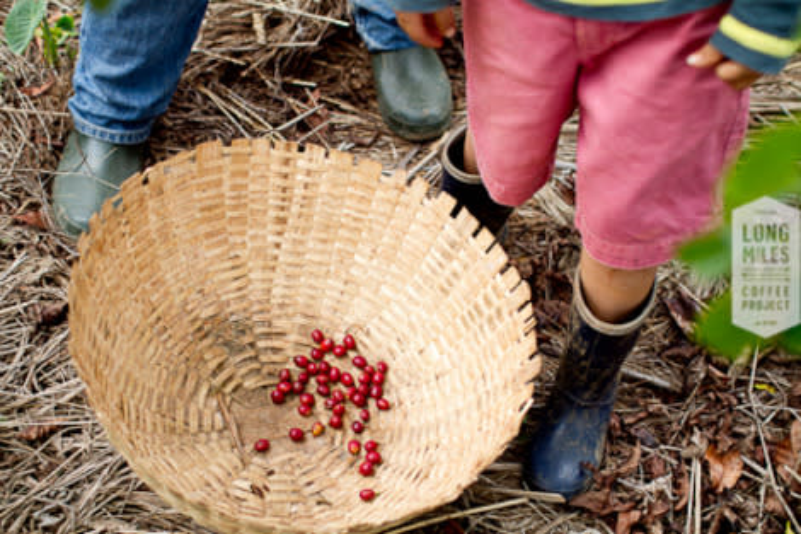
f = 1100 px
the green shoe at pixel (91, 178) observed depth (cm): 120.3
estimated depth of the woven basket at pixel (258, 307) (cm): 113.5
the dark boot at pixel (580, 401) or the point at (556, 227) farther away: point at (556, 227)
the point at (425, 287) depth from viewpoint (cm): 108.9
